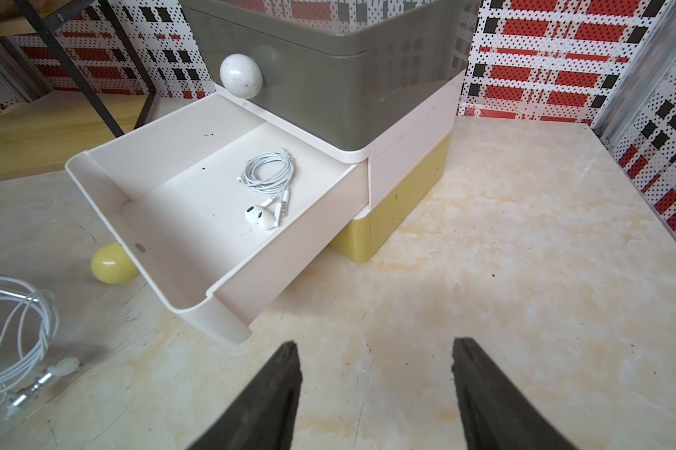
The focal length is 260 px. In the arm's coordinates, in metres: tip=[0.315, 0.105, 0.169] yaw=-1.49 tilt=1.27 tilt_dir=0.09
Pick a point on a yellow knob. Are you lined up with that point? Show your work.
Yellow knob: pixel (114, 269)
Spot straight below the gripper: (377, 439)
Error right in the image ≈ -0.184 m
Error up in the image ≈ 0.071 m
Image right, in the arm's axes = (cos(yaw), sin(yaw)) = (cos(-1.49), sin(-1.49)) = (0.081, -0.997)
Image up, in the arm's axes = (-sin(yaw), cos(yaw)) = (0.997, 0.081)
Move = error right * image right + error up * image up = -0.184 * (0.081, -0.997) + 0.071 * (0.997, 0.081) = (0.056, 0.189) m
Target = tip + move = (0.315, 0.105) + (0.056, 0.189) = (0.371, 0.294) m
Length of the move = sqrt(0.056^2 + 0.189^2) = 0.197 m
Lined up (within 0.02 m)? 0.197 >= 0.02, so no
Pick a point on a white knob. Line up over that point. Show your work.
White knob: pixel (239, 72)
Spot straight below the gripper: (377, 439)
Error right in the image ≈ -0.101 m
Error up in the image ≈ 0.171 m
Image right, in the arm's axes = (cos(yaw), sin(yaw)) = (cos(-1.49), sin(-1.49)) = (0.081, -0.997)
Image up, in the arm's axes = (-sin(yaw), cos(yaw)) = (0.997, 0.081)
Move = error right * image right + error up * image up = -0.101 * (0.081, -0.997) + 0.171 * (0.997, 0.081) = (0.162, 0.115) m
Target = tip + move = (0.315, 0.105) + (0.162, 0.115) = (0.477, 0.220) m
Length of the move = sqrt(0.162^2 + 0.115^2) = 0.199 m
Lined up already (within 0.02 m)? 0.199 >= 0.02, so no
